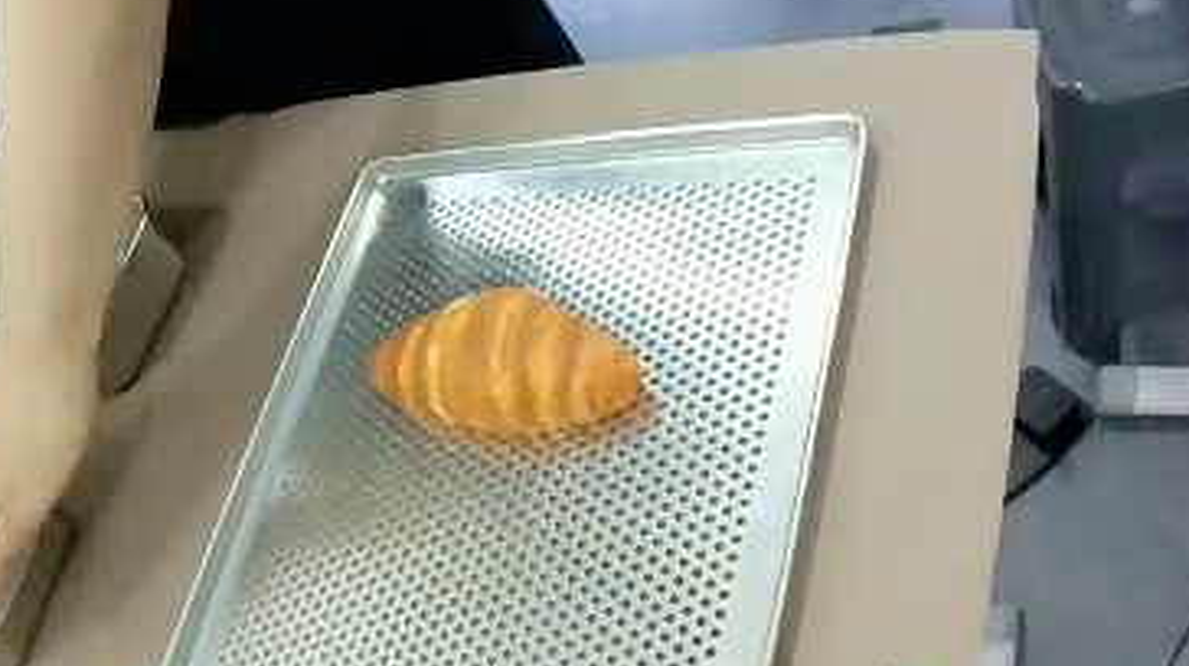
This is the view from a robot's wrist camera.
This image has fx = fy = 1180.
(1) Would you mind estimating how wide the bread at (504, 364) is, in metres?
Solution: 0.072 metres.
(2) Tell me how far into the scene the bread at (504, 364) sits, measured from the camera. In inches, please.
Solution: 20.8 inches.
